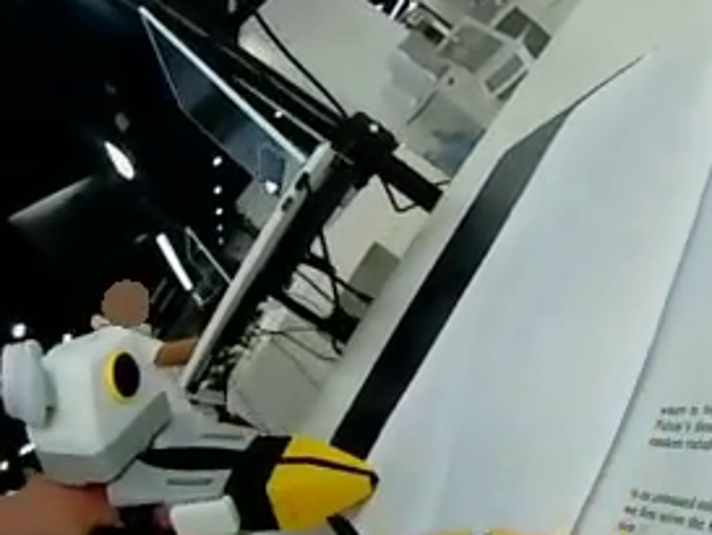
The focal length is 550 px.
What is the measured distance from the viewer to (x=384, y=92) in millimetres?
4276

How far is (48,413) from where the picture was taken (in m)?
0.24

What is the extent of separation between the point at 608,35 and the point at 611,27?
0.02 m

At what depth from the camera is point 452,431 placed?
20.4 centimetres

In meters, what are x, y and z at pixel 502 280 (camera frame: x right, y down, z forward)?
(0.073, 0.006, 0.268)

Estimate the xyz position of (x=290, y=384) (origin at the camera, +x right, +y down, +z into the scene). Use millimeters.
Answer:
(-222, 380, 1781)

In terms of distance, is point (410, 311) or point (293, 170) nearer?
point (410, 311)

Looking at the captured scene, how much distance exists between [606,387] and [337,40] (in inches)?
183.90

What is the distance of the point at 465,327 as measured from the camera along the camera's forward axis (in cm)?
27.0

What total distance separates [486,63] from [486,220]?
3117 millimetres

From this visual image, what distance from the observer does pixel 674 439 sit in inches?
3.79

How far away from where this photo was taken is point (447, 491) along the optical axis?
17.6cm

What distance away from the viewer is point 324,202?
0.59m

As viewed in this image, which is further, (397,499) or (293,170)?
(293,170)

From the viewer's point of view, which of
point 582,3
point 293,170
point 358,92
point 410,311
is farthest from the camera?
point 358,92

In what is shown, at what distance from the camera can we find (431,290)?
0.39 m

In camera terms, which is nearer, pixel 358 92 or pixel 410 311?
pixel 410 311

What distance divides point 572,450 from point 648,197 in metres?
0.10

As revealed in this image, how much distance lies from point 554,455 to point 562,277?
8.8cm

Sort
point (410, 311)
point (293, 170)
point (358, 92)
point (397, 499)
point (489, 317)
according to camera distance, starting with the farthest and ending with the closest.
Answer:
point (358, 92)
point (293, 170)
point (410, 311)
point (489, 317)
point (397, 499)

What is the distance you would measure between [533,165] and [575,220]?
0.14 meters

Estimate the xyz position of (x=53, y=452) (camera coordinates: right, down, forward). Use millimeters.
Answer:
(-155, 86, 233)

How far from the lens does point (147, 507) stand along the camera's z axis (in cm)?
24.1
